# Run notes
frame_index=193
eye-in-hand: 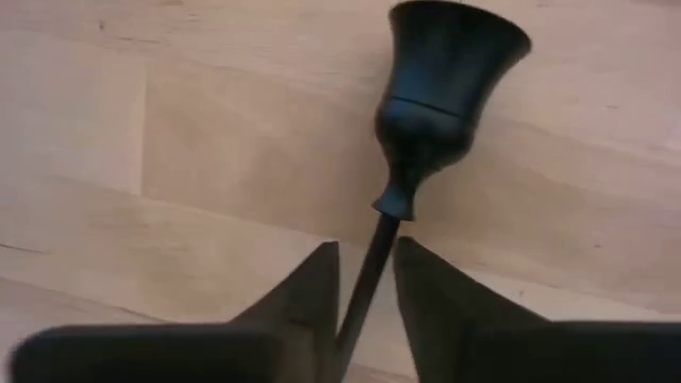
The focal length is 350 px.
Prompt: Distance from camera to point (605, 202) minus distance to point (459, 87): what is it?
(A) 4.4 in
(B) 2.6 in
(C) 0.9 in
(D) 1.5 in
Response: (C)

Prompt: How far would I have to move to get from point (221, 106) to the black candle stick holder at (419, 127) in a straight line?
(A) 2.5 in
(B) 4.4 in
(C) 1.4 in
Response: (A)

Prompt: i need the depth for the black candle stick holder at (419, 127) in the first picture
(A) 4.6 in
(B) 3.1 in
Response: (B)

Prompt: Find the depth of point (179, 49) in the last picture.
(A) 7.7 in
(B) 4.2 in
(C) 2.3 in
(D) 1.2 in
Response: (B)

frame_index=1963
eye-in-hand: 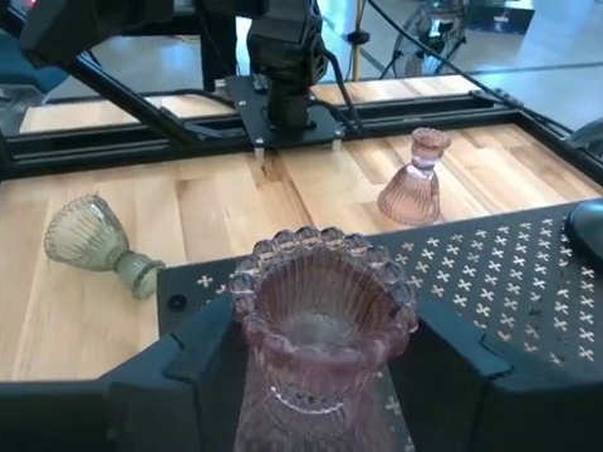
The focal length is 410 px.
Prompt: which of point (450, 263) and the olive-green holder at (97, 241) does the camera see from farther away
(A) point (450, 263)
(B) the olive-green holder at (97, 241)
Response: (B)

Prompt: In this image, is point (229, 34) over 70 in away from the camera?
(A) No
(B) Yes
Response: (A)

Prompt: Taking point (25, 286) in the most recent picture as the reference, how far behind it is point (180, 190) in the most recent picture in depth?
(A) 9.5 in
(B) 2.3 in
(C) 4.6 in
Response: (C)

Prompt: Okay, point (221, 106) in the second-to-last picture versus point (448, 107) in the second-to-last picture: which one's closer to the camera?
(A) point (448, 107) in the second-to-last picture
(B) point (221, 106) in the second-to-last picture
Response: (A)

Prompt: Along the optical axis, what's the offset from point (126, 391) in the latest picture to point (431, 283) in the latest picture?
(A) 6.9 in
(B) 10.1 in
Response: (A)

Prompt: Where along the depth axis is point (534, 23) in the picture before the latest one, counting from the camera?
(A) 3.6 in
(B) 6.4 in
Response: (A)

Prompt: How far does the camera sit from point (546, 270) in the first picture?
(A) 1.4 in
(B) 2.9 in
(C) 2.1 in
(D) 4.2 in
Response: (D)

